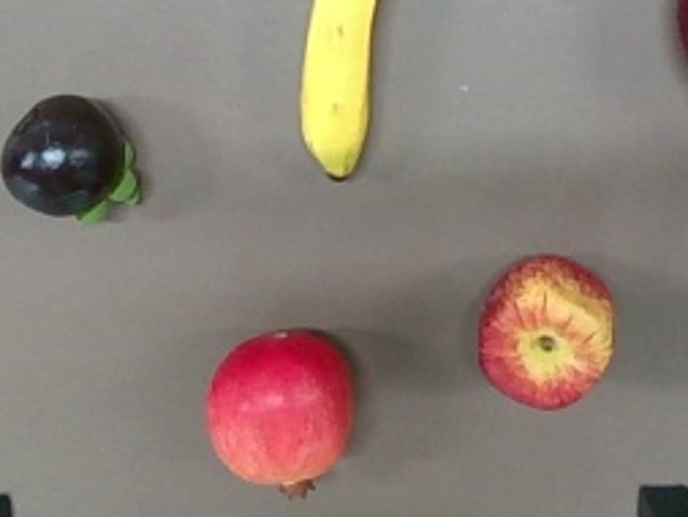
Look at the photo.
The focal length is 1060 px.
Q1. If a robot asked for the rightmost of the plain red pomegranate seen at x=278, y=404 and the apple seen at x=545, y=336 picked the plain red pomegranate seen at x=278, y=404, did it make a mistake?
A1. Yes.

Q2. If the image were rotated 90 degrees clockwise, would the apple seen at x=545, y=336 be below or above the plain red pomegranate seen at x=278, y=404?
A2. Below.

